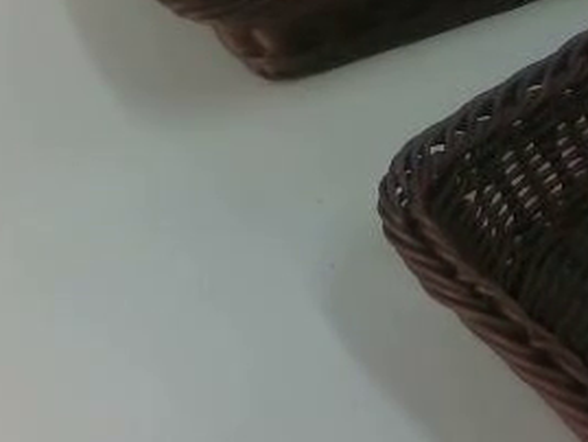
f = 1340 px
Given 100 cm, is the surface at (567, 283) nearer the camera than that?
Yes.

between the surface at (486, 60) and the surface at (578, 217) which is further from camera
surface at (486, 60)

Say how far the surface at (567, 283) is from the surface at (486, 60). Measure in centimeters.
13.0

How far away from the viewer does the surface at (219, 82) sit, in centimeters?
56.7

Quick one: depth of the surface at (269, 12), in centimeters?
49.5

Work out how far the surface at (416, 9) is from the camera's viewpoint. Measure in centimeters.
54.4

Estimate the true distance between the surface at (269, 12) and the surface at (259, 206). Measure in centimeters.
7.6

